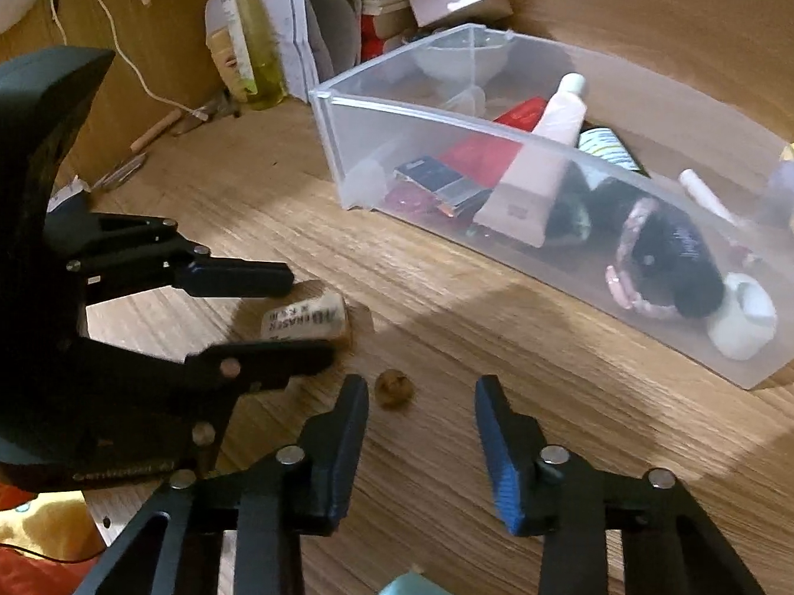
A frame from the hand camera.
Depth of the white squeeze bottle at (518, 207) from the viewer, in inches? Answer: approximately 5.6 inches
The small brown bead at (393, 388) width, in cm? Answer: approximately 1.6 centimeters
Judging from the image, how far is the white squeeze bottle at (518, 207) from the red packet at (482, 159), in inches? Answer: approximately 1.0 inches
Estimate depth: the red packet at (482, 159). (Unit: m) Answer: approximately 0.132 meters
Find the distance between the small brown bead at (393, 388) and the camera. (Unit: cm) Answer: approximately 14.3 centimeters
